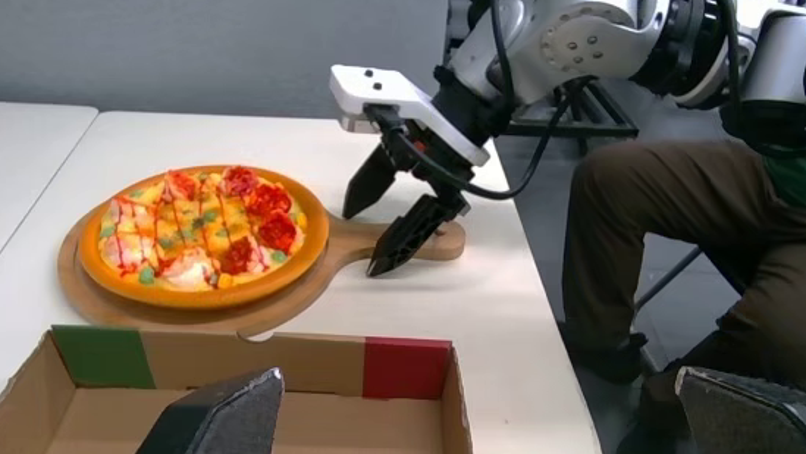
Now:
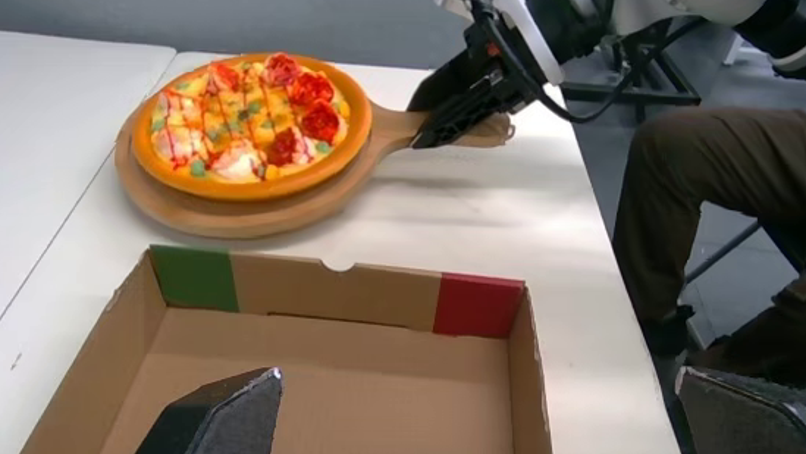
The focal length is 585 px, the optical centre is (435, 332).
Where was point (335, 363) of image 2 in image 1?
[285, 453]
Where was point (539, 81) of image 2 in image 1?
[466, 166]
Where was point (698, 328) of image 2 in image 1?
[651, 353]
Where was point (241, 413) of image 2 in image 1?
on the gripper
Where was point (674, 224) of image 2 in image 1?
[620, 256]
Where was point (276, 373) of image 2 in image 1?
on the gripper
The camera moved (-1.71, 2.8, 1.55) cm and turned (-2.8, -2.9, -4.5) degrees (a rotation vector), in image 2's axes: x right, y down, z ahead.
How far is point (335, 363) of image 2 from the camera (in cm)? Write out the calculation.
Same point in image 1: (285, 453)
Lens distortion: small
Corrected for the turn = (285, 453) rotated by (2.8, 2.9, 4.5) degrees = (310, 412)
Disparity in y = 412 - 363 = 49 px
Pixels from centre = 412 - 332 = 80 px
Depth = (focal length * move down - pixels from centre * move ahead) / disparity = (585 * 2.8 - 80 * 1.55) / 49 = (1638 - 124) / 49 = 1514 / 49 = 30.9 cm
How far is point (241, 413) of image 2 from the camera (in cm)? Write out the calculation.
Same point in image 1: it moves with the camera, so can't triangulate
Depth by eye ≈ 8.2 cm
